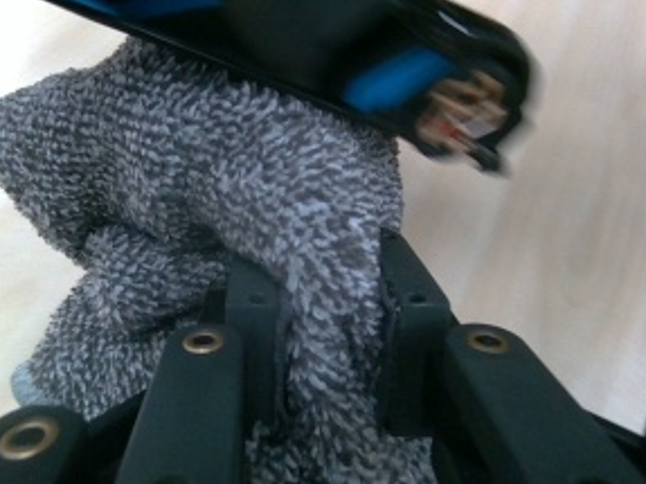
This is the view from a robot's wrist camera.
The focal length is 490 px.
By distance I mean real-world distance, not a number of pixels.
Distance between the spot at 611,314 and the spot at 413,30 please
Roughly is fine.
The distance is about 16 cm.
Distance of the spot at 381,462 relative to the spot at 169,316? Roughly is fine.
Somewhere around 5 cm.
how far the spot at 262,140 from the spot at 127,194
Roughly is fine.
Roughly 3 cm.
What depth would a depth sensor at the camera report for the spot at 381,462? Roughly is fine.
About 8 cm from the camera.
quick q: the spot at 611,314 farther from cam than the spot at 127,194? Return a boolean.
true
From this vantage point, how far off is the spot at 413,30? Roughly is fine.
Around 8 cm.
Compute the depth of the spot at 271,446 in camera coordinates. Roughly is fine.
8 cm, roughly.
